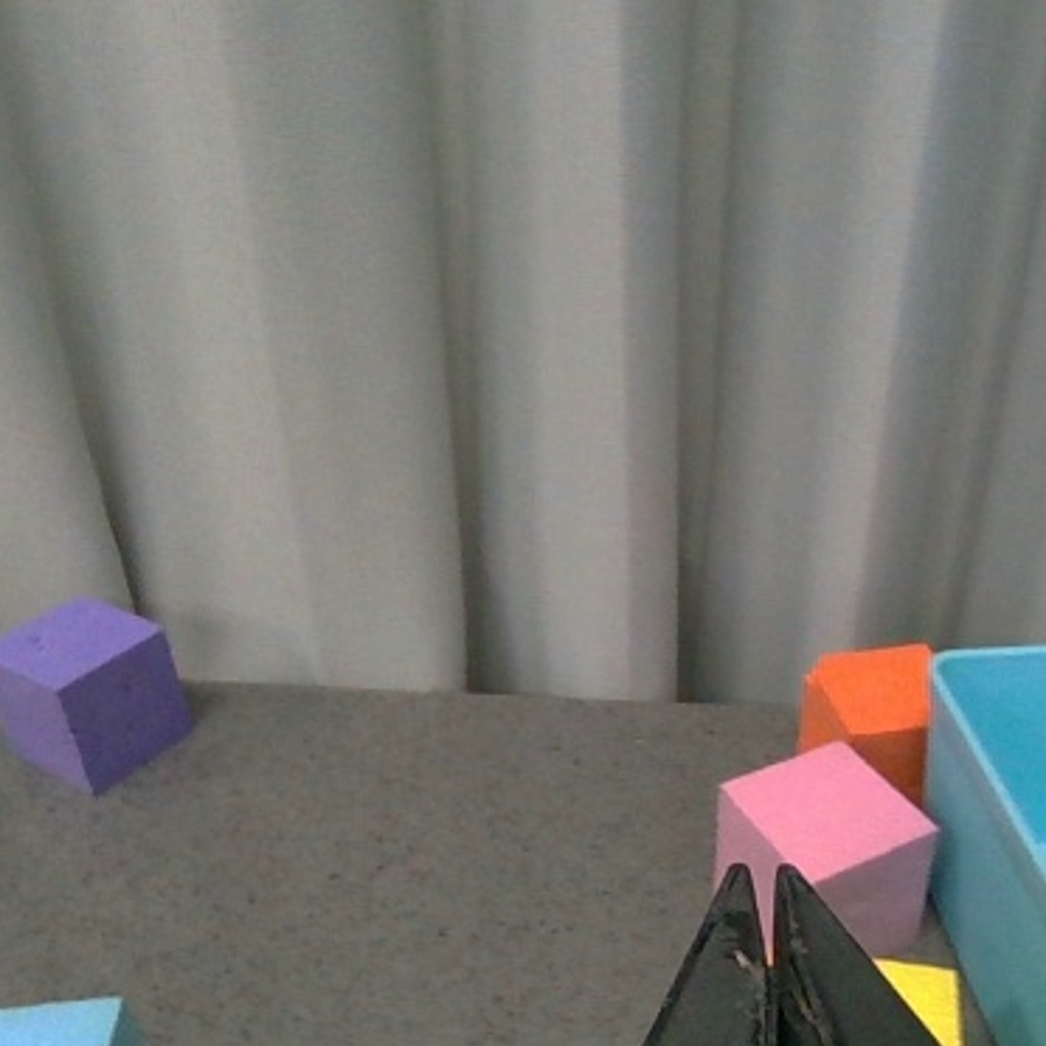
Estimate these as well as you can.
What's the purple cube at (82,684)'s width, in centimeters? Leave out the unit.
8.4

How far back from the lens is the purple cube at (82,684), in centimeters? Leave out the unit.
48.9

